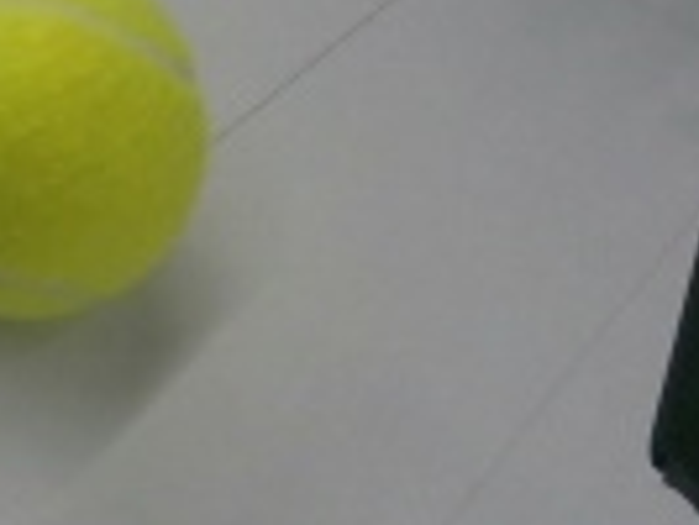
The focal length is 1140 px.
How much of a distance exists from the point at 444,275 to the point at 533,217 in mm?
31

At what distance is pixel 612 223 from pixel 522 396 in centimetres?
5.9

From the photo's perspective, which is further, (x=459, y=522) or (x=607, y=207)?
(x=607, y=207)

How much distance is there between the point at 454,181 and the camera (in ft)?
0.91

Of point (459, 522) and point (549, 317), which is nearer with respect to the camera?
point (459, 522)

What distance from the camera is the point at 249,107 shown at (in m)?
0.28

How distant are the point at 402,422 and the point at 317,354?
0.85 inches

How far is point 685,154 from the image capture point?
11.95 inches

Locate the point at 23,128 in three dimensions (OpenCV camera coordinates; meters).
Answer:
(-0.052, -0.022, 0.178)

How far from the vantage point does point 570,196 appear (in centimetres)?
28.4

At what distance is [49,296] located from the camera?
0.643ft

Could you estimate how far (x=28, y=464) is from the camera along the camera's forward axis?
0.20 metres

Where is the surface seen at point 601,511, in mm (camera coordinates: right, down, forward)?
(46, 48, 228)

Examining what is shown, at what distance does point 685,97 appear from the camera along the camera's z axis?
1.043ft

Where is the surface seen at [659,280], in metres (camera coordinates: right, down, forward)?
(0.066, 0.005, 0.273)

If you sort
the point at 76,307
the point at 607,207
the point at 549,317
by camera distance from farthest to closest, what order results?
the point at 607,207 → the point at 549,317 → the point at 76,307

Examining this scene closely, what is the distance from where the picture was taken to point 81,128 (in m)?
0.18

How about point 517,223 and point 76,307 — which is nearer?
point 76,307

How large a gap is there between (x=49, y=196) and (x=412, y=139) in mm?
122

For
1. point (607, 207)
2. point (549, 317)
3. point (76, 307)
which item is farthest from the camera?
point (607, 207)

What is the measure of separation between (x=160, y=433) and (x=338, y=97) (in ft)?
0.36

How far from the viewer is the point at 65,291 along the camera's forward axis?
196mm

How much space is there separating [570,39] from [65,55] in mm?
175
